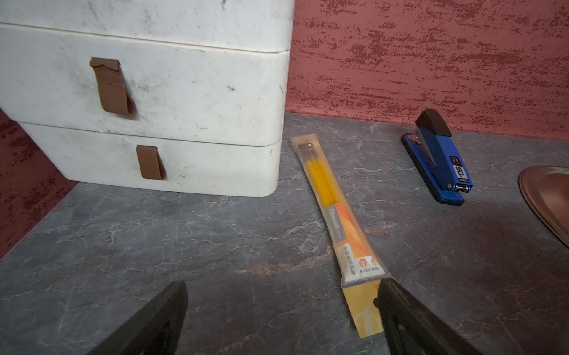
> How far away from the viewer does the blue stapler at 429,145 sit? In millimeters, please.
The blue stapler at 429,145 is at a depth of 306 millimeters.
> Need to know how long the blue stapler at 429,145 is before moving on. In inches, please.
Judging from the image, the blue stapler at 429,145 is about 5.6 inches long.
